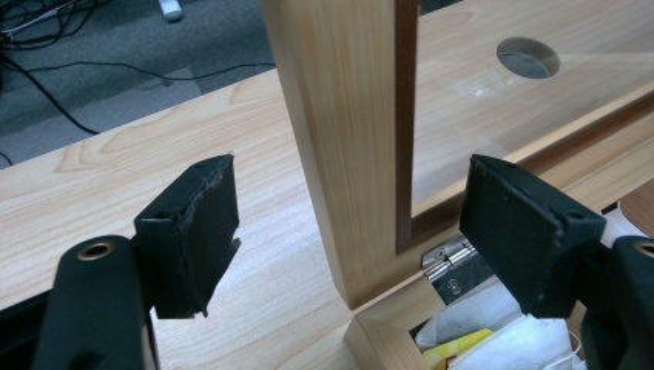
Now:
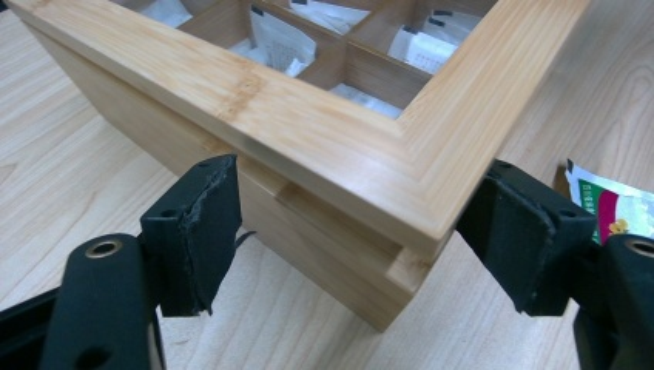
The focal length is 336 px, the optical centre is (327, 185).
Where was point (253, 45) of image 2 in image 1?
out of view
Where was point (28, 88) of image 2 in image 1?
[254, 233]
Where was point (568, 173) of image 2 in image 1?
out of view
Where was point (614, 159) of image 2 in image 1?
out of view
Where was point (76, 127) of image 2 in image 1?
[306, 340]
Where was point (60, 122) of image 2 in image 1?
[287, 320]
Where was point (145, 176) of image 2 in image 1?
out of view
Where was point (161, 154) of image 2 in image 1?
out of view
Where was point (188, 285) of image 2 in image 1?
on the gripper
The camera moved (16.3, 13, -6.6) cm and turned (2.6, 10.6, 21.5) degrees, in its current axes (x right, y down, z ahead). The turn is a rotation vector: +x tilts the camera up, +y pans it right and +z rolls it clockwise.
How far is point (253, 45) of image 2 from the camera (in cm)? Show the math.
Match in image 1: out of view, so can't triangulate
Depth by eye: about 18.9 cm
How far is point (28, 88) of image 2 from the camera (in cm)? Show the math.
Match in image 1: (254, 233)
Lens distortion: small
Without the rotation = (254, 233) rotated by (-2.6, -10.6, -21.5) degrees = (214, 288)
Shift in y = 288 - 88 = 200 px
Pixels from centre = 288 - 185 = 103 px
Depth = (focal length * move down - pixels from centre * move ahead) / shift = (336 * 13 - 103 * (-6.6)) / 200 = (4368 - (-679.8)) / 200 = 5047.8 / 200 = 25.2 cm
